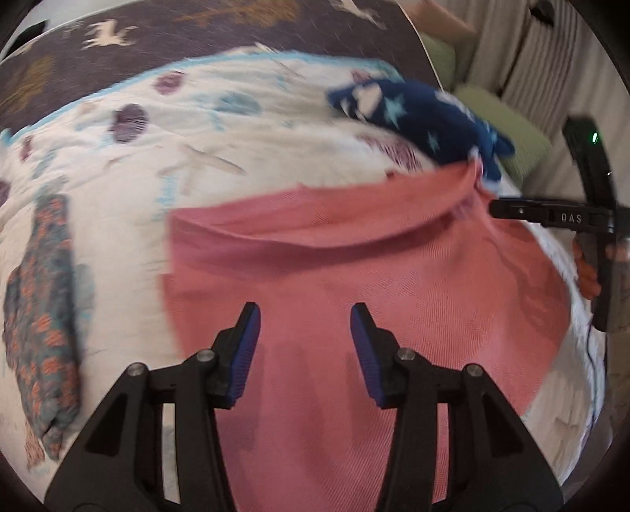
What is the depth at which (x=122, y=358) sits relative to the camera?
0.399ft

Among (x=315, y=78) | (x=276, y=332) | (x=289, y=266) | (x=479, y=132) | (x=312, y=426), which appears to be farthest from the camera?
(x=315, y=78)

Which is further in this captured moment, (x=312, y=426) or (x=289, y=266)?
(x=289, y=266)

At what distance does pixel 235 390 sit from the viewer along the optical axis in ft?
0.219

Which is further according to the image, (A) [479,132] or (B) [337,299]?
(A) [479,132]

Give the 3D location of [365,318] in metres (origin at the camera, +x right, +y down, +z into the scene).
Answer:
(0.026, 0.030, 0.101)

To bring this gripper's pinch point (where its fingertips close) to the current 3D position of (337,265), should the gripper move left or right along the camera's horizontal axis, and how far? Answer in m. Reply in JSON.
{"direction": "right", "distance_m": 0.022}

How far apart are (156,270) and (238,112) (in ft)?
1.392

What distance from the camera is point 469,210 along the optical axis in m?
0.231

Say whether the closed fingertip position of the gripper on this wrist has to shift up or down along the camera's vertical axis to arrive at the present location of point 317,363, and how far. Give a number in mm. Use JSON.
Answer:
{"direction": "down", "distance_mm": 30}

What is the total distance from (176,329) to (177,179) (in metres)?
0.169

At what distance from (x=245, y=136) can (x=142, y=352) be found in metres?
0.274

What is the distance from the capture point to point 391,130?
348 mm

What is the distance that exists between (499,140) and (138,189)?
0.519 m

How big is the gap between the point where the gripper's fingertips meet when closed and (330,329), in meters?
0.021

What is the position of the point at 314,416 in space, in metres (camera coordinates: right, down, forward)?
(0.005, 0.091, 0.109)

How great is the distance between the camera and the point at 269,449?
0.310 feet

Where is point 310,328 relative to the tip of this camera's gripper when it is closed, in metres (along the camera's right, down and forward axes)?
(0.003, 0.012, 0.007)

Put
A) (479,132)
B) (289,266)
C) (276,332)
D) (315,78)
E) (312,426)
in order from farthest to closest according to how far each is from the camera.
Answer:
(315,78) > (479,132) > (289,266) > (276,332) > (312,426)

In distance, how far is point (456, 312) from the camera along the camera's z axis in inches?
5.96

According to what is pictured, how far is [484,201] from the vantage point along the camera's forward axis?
0.245 metres

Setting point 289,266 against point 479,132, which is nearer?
point 289,266

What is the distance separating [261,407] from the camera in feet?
0.363

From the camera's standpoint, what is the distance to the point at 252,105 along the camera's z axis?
1.520ft

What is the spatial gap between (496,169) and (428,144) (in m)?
0.170

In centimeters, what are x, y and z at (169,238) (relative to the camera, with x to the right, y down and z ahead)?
(-11.0, -0.8, 17.6)

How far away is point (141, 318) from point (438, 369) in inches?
7.10
